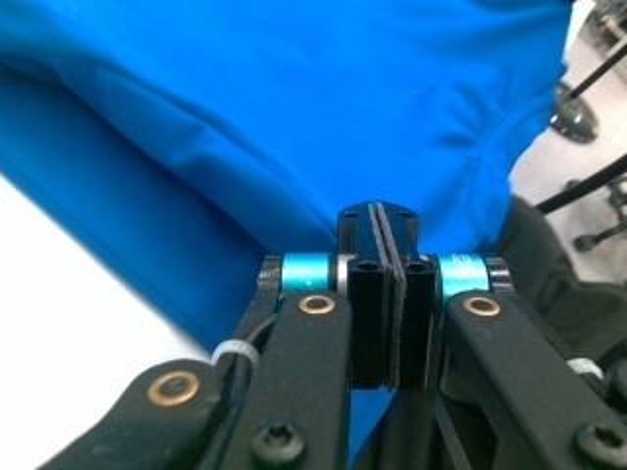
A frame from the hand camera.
Question: How far does the camera sit from the blue cloth seen at (314, 96)? Measure in metres.
Answer: 0.200 m

Question: Report the point-to-point distance between the blue cloth seen at (314, 96) and the surface at (390, 81). Measure in metres.
Answer: 0.052 m

Question: Which one's further back, the surface at (390, 81) or the surface at (108, 141)?
Answer: the surface at (390, 81)

Question: Guess how far the surface at (161, 140) is from the lens. Measure in metres.
Answer: 0.140 m

Question: The surface at (557, 449) vs the surface at (349, 120): is the first one nearer the camera?
Answer: yes

Question: Depth reading at the surface at (402, 167)? Measure in metres.
Answer: 0.199 m

